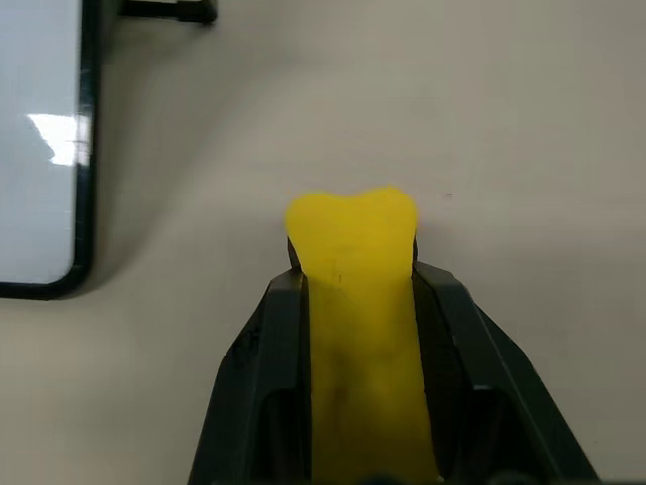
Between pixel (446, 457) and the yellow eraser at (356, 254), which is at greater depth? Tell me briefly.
Farther: the yellow eraser at (356, 254)
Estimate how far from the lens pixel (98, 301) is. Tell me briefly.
11.2 centimeters, roughly.
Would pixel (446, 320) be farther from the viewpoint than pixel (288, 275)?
No.
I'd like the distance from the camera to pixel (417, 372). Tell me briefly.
That's 8.2 centimeters.
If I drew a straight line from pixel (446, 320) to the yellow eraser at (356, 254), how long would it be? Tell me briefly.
About 3.0 centimeters.
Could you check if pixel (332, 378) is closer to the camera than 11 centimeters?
Yes.
